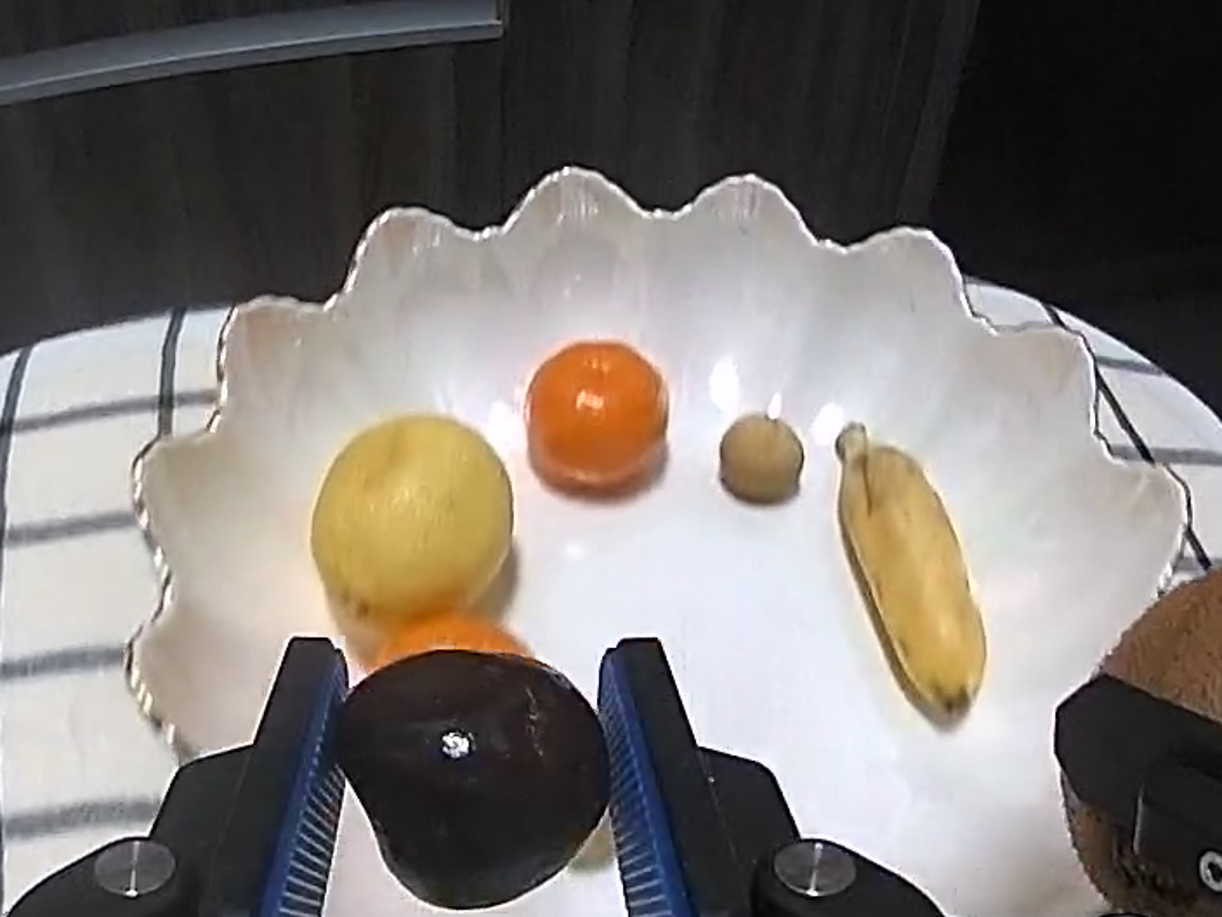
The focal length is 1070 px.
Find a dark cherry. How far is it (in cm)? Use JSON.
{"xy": [479, 766], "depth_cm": 9.9}
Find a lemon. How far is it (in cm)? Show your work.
Pixel: (412, 516)
Endpoints: (312, 535), (511, 496)
Size in pixels = sqrt((511 - 312)**2 + (535 - 496)**2) = 203 px
Real size ~ 5.5 cm
Distance = focal length * real size / size in pixels = 1070 * 5.5 / 203 = 29.0 cm
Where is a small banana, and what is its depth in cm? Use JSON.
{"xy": [903, 547], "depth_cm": 29.3}
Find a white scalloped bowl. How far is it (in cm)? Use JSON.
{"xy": [729, 296], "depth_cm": 36.2}
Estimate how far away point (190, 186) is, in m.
0.815
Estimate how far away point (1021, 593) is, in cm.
28.9
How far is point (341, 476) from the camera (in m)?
0.283
